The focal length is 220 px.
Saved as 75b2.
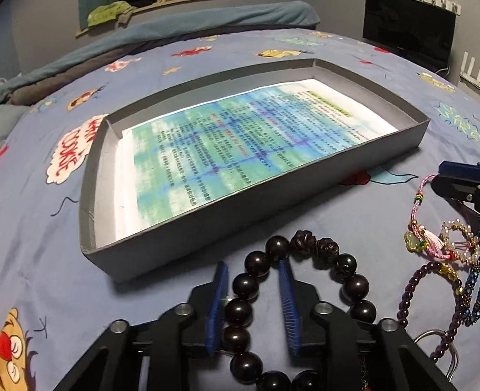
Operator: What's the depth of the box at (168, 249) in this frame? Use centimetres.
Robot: 10.7
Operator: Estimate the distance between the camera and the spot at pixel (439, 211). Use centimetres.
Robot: 11.4
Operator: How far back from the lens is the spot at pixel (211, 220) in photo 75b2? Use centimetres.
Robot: 10.7
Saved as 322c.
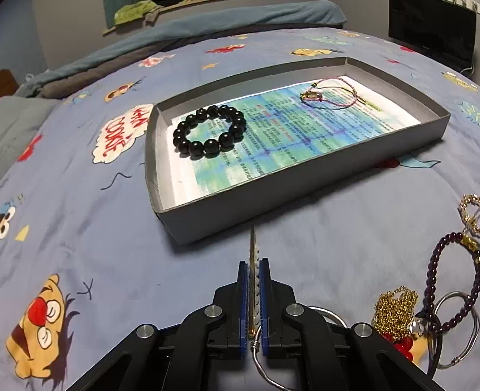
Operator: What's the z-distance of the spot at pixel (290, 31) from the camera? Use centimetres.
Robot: 76.6
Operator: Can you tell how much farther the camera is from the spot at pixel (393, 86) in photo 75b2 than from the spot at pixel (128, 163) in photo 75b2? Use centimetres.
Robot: 10.2
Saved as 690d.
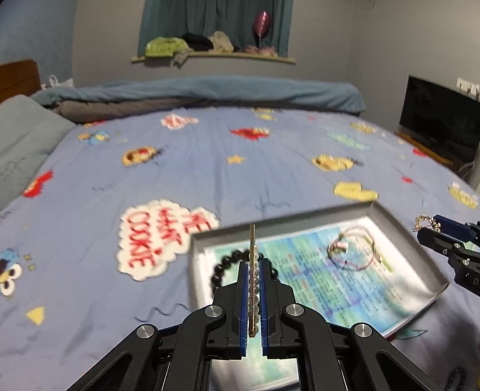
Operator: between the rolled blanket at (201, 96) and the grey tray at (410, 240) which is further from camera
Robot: rolled blanket
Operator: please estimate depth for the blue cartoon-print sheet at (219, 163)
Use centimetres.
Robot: 49.3
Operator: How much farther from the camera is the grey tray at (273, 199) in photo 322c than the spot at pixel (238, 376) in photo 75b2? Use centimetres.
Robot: 6.6
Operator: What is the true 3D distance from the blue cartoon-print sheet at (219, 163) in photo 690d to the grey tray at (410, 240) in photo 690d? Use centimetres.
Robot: 40.7
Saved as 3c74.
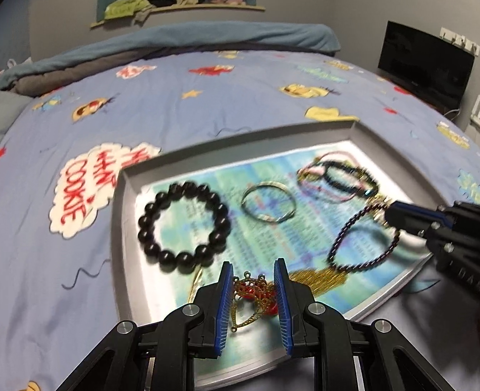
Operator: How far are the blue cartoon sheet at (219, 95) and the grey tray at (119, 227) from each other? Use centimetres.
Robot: 33.6
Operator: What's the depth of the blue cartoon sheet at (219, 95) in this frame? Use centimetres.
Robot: 40.2
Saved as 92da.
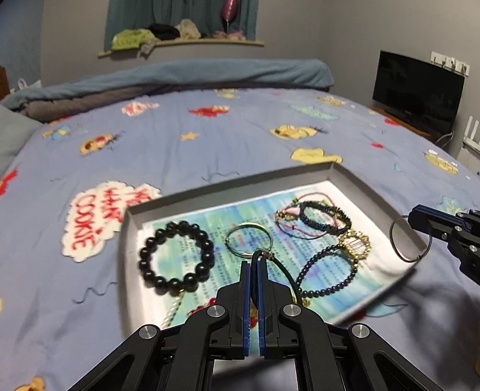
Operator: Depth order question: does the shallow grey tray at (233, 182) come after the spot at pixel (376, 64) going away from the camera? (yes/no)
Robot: No
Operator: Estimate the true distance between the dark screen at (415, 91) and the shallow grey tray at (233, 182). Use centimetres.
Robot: 156.7
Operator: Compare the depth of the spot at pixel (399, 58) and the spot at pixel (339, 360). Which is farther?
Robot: spot at pixel (399, 58)
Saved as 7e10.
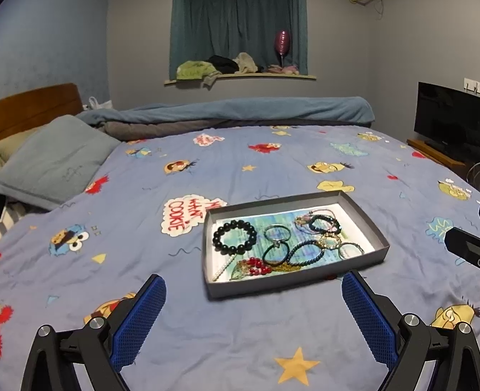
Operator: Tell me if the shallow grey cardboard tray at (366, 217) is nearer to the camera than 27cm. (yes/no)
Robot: No
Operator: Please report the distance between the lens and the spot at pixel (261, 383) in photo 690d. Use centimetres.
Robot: 14.0
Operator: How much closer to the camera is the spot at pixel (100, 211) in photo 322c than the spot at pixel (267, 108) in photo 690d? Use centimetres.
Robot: 86.0
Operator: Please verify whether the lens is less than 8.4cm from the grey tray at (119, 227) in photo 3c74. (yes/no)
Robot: No
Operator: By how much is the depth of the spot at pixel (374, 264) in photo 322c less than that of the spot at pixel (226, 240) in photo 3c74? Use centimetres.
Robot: 6.4
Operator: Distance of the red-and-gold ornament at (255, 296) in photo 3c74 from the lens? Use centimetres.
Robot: 12.3
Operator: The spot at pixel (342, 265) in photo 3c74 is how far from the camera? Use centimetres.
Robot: 15.4
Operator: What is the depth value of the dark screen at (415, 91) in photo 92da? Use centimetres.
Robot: 101.1
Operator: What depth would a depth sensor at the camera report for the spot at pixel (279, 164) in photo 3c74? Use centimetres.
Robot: 23.7
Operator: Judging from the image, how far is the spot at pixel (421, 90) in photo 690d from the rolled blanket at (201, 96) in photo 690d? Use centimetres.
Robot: 153.6
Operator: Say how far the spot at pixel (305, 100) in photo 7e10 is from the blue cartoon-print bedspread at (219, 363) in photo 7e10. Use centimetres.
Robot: 135.3
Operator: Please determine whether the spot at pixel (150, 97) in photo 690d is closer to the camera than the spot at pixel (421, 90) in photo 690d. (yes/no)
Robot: Yes
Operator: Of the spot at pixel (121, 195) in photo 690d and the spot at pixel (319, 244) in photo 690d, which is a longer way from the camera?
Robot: spot at pixel (121, 195) in photo 690d
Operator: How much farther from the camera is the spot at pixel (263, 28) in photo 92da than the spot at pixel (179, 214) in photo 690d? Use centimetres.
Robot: 145.4
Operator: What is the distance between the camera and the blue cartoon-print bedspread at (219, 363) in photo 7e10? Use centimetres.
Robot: 19.5
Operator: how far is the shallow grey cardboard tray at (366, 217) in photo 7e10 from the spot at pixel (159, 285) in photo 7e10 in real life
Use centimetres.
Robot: 38.5
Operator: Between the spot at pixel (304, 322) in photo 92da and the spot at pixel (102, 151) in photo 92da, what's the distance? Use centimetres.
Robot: 50.7
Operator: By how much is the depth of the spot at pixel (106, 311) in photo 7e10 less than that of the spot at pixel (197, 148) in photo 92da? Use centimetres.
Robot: 17.4
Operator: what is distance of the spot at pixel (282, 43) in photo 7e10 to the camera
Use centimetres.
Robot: 226.5
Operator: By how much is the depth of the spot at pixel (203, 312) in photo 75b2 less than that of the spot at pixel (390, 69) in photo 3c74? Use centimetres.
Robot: 107.4
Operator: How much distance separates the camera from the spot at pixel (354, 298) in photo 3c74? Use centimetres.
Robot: 13.3
